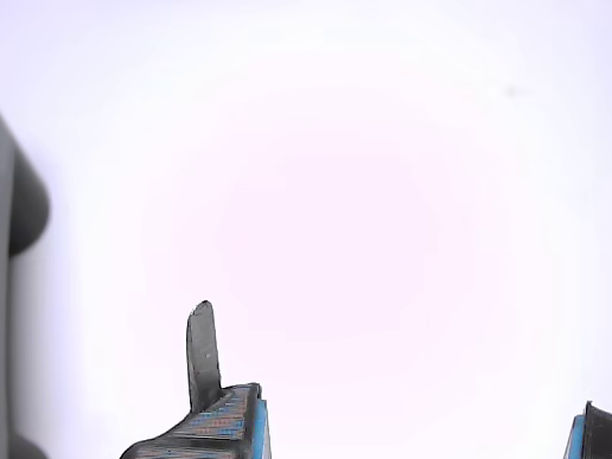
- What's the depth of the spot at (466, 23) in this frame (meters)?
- 0.348 m
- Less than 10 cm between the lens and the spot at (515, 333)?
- No
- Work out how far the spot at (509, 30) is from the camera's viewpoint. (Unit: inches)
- 13.6 in
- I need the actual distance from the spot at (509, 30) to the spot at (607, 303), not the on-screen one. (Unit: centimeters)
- 13.2 cm
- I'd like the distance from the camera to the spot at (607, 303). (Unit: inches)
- 11.3 in
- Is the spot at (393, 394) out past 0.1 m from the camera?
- Yes
